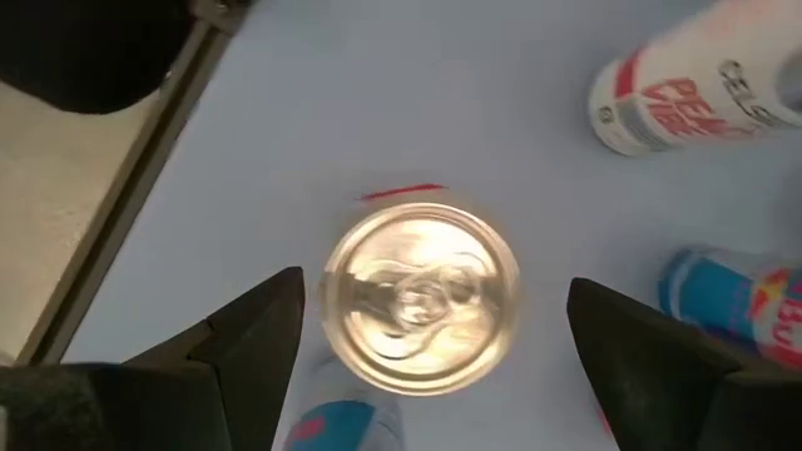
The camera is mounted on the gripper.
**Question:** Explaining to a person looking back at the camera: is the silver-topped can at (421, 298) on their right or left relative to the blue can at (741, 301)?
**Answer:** Right.

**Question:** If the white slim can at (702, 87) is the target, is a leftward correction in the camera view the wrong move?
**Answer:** Yes.

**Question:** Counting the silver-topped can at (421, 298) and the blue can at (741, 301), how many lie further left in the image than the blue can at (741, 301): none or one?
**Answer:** One.

